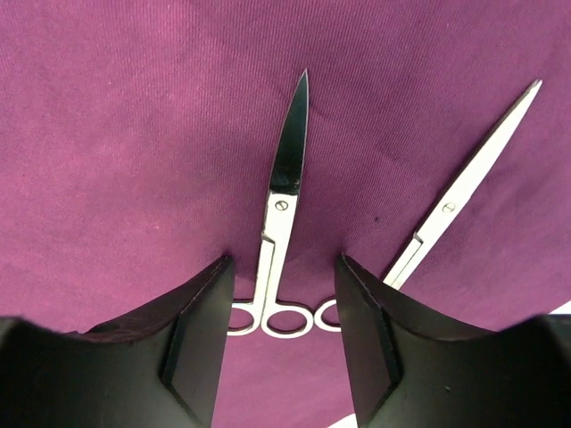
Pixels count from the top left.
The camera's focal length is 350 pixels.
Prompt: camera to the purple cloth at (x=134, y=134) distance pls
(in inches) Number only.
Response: 4.3

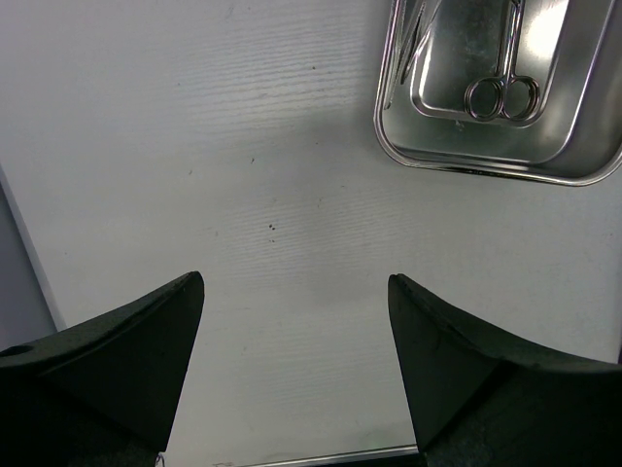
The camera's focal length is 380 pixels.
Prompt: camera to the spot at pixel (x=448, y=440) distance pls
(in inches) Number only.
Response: 3.4

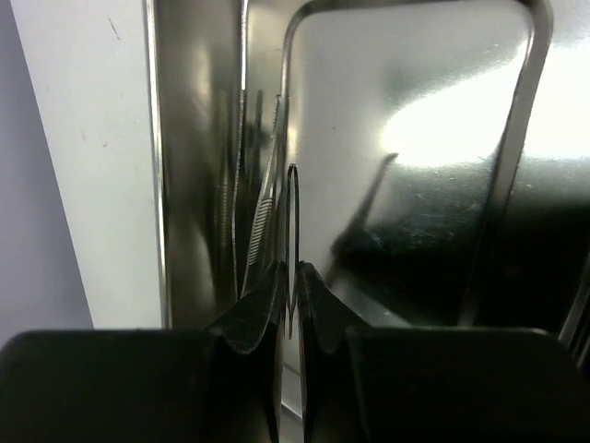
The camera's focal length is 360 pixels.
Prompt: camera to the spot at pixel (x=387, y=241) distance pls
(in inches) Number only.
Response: 5.4

